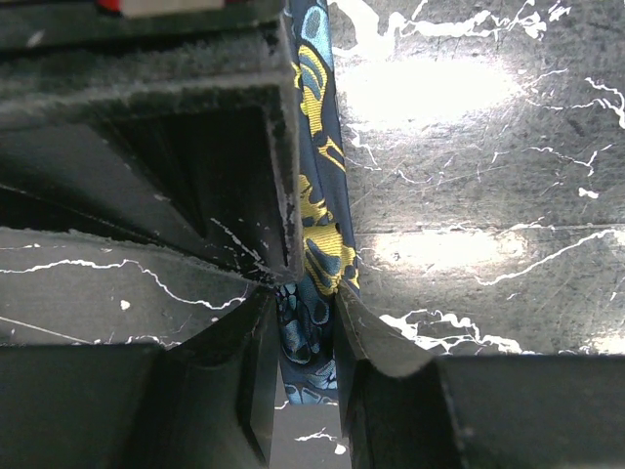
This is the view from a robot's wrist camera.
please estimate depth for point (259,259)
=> around 10.1 centimeters
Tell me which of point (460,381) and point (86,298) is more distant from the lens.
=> point (86,298)
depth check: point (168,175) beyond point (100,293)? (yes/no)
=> no
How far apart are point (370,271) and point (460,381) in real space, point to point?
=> around 12.9 centimeters
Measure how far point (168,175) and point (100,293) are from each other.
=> around 12.7 centimeters
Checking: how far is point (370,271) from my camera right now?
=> around 16.4 centimeters
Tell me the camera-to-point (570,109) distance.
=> around 14.6 centimeters
